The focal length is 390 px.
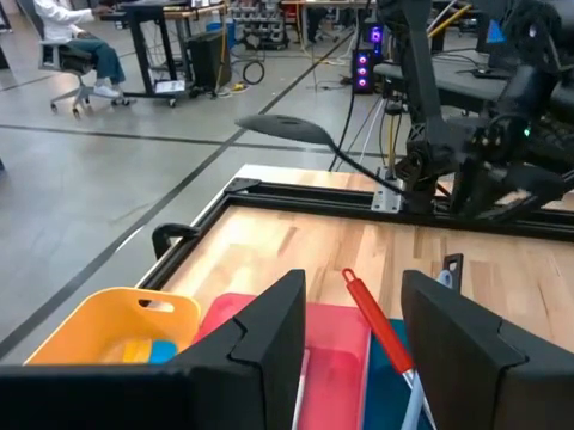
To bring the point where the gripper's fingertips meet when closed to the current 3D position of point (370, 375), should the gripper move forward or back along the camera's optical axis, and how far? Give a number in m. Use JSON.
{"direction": "forward", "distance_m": 0.326}

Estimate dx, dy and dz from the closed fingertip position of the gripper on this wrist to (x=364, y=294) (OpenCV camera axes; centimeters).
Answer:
(6.6, 6.8, 31.4)

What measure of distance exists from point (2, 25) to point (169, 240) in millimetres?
6866

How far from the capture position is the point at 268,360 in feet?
0.206

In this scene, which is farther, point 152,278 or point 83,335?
point 152,278

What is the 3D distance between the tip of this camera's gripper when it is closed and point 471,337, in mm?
45

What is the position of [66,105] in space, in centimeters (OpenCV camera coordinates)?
(-232.7, -115.9, 429.6)

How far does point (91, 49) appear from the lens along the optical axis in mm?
3778

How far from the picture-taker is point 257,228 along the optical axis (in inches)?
27.70

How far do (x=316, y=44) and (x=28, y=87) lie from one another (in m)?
3.726

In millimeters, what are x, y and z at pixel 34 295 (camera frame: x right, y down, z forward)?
(-1179, 379, 1900)

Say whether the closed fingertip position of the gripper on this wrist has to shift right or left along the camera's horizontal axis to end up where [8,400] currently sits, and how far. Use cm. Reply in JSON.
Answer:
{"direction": "left", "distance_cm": 4.6}

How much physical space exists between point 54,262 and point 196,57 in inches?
110.06

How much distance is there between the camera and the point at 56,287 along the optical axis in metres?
1.944

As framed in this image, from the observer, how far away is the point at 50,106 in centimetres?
428.4

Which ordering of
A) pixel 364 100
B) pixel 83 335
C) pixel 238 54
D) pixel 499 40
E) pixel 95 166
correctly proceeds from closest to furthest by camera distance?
1. pixel 83 335
2. pixel 499 40
3. pixel 95 166
4. pixel 364 100
5. pixel 238 54

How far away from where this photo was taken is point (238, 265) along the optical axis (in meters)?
0.623

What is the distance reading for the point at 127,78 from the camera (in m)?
4.478

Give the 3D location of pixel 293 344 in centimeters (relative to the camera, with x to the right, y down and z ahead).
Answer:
(0.2, 2.8, 8.4)

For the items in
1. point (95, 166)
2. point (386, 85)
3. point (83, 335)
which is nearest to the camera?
point (83, 335)

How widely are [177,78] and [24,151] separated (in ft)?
5.465

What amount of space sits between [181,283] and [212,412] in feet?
1.906

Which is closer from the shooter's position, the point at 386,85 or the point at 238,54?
the point at 386,85

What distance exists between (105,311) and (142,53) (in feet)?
12.837

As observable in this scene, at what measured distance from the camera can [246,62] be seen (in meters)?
5.107

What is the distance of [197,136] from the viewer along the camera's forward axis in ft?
11.076

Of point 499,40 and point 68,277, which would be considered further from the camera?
point 68,277
